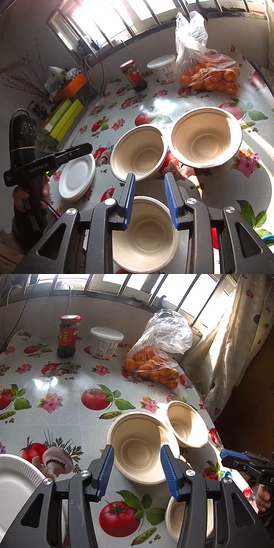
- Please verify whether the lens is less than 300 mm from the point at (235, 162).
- yes
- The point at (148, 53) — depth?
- 540 mm
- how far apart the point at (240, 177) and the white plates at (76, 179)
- 443 mm
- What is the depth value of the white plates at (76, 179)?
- 381 mm
